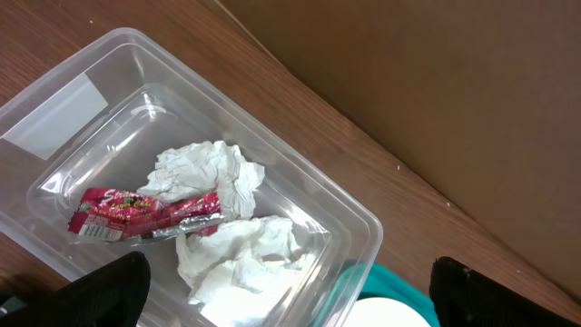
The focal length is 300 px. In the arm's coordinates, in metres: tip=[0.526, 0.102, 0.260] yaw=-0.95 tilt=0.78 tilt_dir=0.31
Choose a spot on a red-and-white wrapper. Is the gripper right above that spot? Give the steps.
Red-and-white wrapper: at (120, 214)
Spot straight below the gripper: (225, 254)
Error right in the image ≈ -0.106 m
Error up in the image ≈ 0.036 m
Image right, in the arm's axes = (cos(yaw), sin(yaw)) = (cos(-0.95), sin(-0.95)) = (0.582, -0.813)
Image up, in the arm's axes = (-sin(yaw), cos(yaw)) = (0.813, 0.582)
Move = error right · image right + error up · image up = -0.106 · (0.582, -0.813) + 0.036 · (0.813, 0.582) = (-0.032, 0.107) m
Goal = tip + move = (0.526, 0.102) + (-0.032, 0.107) = (0.494, 0.209) m
Length of the move = √((-0.032)² + 0.107²) = 0.112 m
Lined up (within 0.02 m)? 0.112 ≥ 0.02, so no
